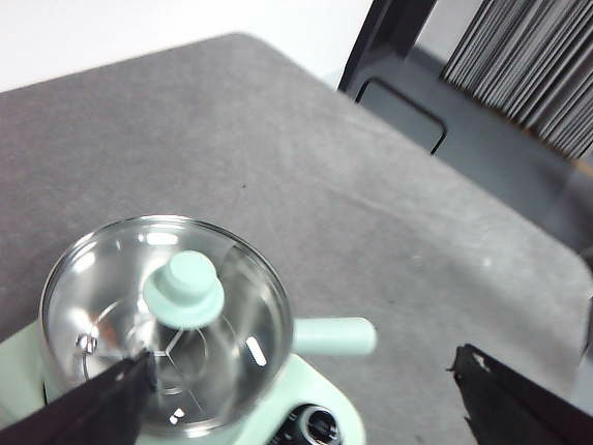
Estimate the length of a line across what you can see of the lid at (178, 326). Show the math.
Actual size: about 15.3 cm
Opposite edges: (54, 268), (277, 372)
Size in pixels = sqrt((277 - 54)^2 + (372 - 268)^2) = 246 px
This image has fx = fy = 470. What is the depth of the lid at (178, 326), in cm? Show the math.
Distance from the camera = focal length * actual size / size in pixels = 470 * 15.3 / 246 = 29.2 cm
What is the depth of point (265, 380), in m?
0.296
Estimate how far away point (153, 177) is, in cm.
57.3
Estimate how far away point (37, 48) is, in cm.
57.9
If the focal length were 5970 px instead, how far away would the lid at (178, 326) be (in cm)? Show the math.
Distance from the camera = focal length * actual size / size in pixels = 5970 * 15.3 / 246 = 371.3 cm
